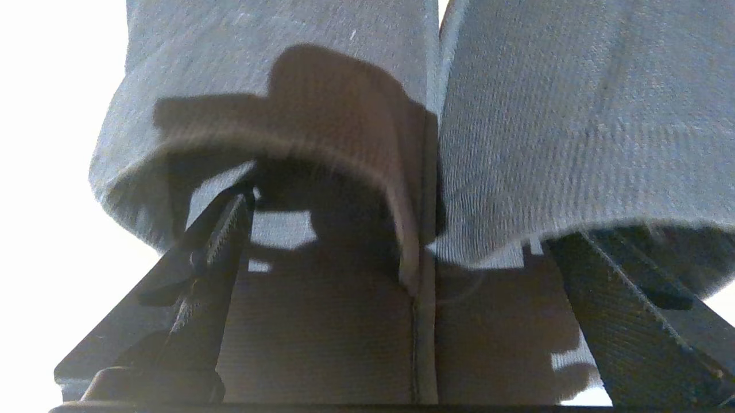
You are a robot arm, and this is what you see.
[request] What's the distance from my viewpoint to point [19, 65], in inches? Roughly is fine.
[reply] 5
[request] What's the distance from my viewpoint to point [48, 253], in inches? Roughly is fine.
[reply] 5
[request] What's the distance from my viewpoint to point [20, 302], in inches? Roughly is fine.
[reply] 5
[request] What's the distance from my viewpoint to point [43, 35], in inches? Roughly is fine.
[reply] 5
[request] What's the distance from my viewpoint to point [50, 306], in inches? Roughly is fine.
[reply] 5
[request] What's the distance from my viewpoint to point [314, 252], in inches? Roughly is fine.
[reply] 4
